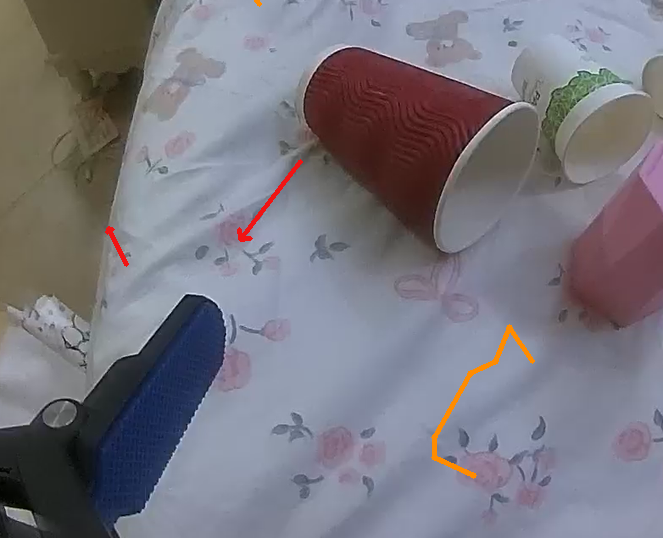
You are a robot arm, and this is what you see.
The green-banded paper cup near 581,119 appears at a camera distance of 25.3 cm.
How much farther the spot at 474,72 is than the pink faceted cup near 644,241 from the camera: 13.9 cm.
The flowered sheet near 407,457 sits 23.0 cm from the camera.
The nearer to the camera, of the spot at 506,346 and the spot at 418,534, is the spot at 418,534.
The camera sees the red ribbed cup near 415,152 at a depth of 23.8 cm.
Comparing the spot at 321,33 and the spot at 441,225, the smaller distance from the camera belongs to the spot at 441,225.
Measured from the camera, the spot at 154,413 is 9.0 cm away.
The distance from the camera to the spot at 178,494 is 21.2 cm.
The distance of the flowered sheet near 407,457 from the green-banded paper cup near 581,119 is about 19.9 cm.
